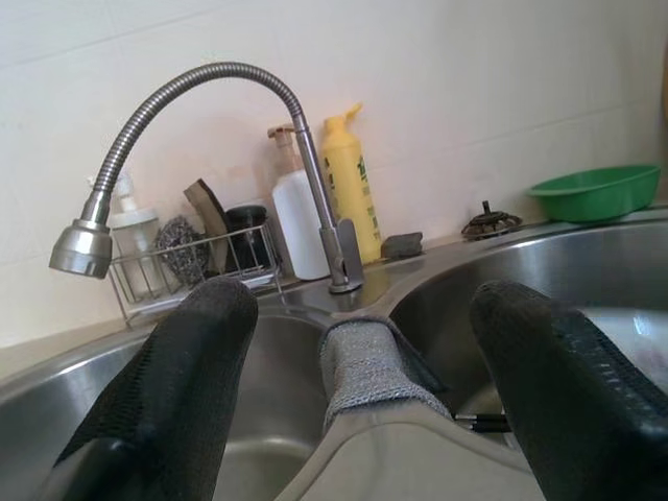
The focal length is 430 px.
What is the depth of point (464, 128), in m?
0.545
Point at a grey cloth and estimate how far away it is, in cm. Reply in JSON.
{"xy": [372, 367], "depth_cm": 28.5}
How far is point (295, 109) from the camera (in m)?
0.425
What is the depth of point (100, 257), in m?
0.317
